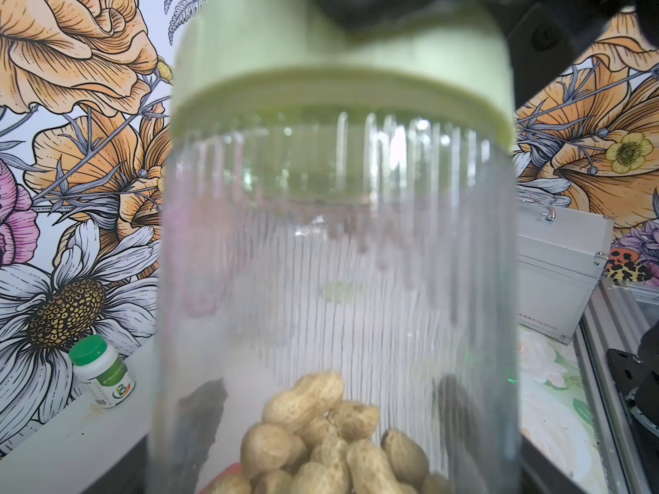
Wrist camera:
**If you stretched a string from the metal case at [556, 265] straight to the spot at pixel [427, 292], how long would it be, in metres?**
about 0.482 metres

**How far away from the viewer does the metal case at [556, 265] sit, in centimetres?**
about 42.4 centimetres

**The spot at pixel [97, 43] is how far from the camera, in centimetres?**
about 41.0 centimetres

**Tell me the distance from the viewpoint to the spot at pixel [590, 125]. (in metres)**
about 0.486 metres

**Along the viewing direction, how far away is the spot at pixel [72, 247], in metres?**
about 0.429 metres

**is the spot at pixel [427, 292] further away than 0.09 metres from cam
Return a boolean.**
false

